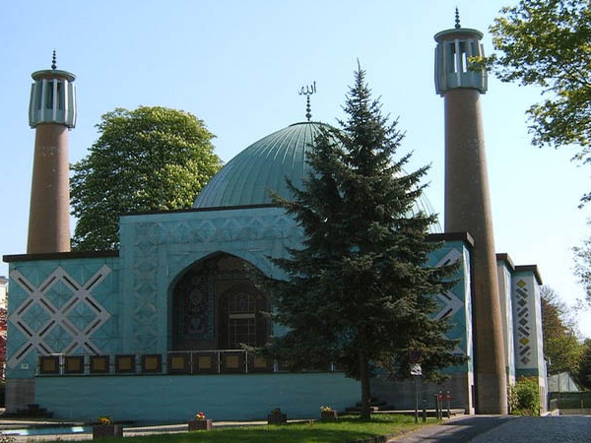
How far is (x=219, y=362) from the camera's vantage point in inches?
1199

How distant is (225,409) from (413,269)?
9.73 meters

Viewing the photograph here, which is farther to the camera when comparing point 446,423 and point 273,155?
point 273,155

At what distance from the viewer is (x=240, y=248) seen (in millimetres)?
33140

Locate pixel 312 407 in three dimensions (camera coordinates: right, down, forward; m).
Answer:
(0.54, 5.86, 29.27)

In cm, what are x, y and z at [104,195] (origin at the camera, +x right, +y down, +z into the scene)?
(-1005, -138, 4853)

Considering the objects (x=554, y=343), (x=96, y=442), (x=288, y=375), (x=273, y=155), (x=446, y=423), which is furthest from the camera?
(x=554, y=343)

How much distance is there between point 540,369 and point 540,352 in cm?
76

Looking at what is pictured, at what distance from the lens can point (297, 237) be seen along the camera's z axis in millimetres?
32647

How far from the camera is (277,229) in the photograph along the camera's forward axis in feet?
108

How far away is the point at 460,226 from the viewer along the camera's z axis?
118 feet

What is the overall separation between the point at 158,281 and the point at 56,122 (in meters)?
12.2

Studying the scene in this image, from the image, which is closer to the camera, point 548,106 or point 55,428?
point 548,106

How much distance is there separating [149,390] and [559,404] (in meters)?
36.4

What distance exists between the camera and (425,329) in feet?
76.8

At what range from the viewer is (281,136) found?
135 feet

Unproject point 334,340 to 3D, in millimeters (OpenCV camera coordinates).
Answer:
(989, 3023, 23626)

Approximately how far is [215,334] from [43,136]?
14.1 meters

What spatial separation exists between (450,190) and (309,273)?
1445 cm

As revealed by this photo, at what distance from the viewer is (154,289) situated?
111ft

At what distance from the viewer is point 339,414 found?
27.8m

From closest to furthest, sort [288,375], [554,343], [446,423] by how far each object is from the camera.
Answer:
[446,423] → [288,375] → [554,343]

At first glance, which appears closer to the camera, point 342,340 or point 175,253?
point 342,340
